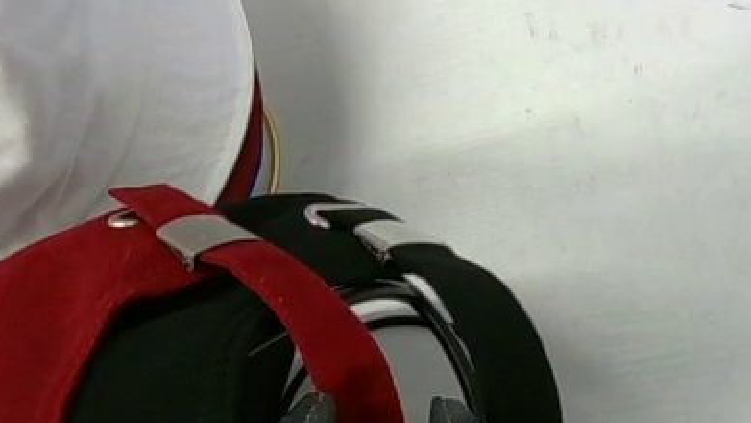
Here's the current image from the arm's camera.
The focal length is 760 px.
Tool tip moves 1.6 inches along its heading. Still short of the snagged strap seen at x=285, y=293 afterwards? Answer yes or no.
no

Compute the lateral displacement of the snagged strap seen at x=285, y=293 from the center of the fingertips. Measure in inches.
left by 0.6 inches

